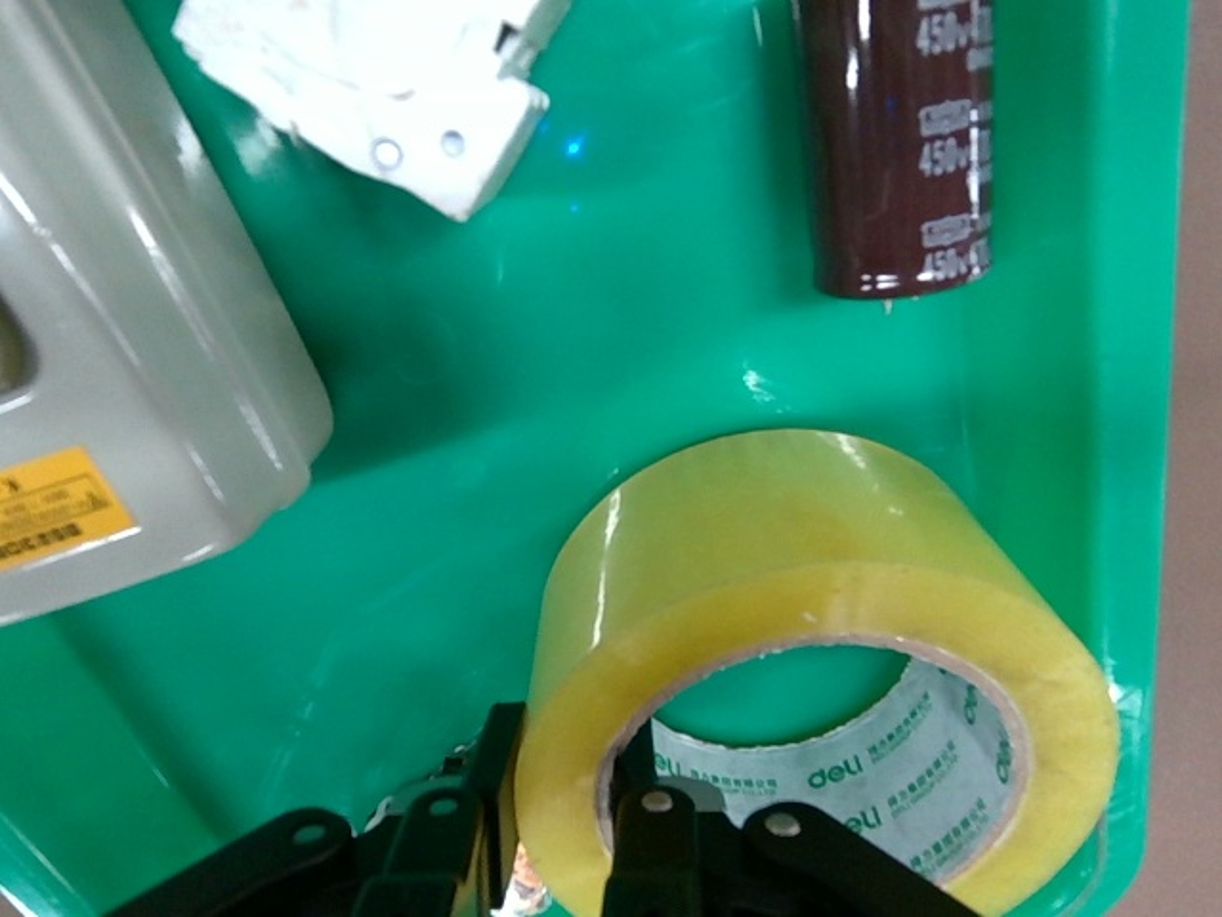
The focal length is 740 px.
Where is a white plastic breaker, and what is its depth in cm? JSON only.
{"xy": [392, 88], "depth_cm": 9.7}
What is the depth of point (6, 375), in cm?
9.6
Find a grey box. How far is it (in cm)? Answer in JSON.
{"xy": [117, 383], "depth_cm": 9.8}
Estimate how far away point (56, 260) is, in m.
0.092
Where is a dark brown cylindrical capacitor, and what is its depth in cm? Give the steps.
Position in the image: (902, 144)
Edges: (818, 149), (991, 149)
Span in pixels = 991 - 818 = 173 px
Physical span: about 2.5 cm
Depth = focal length * physical span / span in pixels = 740 * 2.5 / 173 = 10.7 cm
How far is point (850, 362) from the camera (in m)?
0.151
